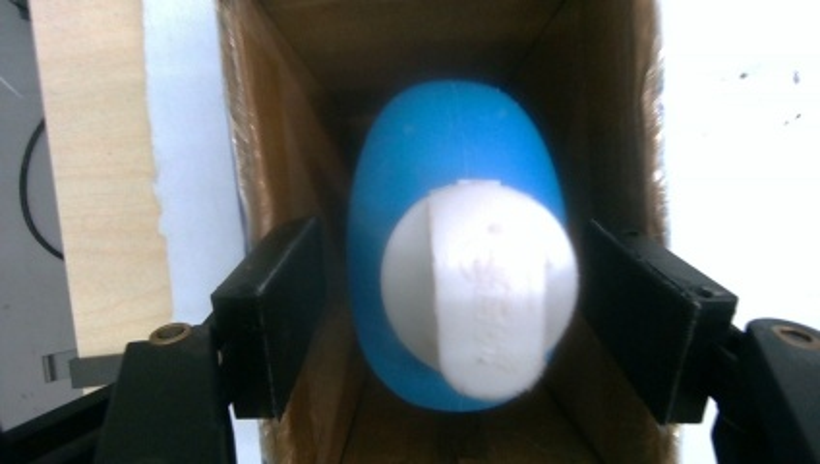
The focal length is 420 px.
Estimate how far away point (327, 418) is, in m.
0.125
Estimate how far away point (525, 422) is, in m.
0.156
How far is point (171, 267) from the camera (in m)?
0.272
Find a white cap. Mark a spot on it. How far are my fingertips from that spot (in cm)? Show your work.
Where the fingertips would meet: at (446, 260), depth ≈ 11.4 cm
White cap: at (480, 269), depth ≈ 6.0 cm
Ahead = object depth - fingertip depth = 6.0 - 11.4 = -5.4 cm
Right of the fingertips ≈ 0.0 cm
Down from the fingertips ≈ -0.2 cm
Total distance = √(ahead² + right² + down²) = √((-5.4)² + 0.0² + (-0.2)²) = 5.4 cm
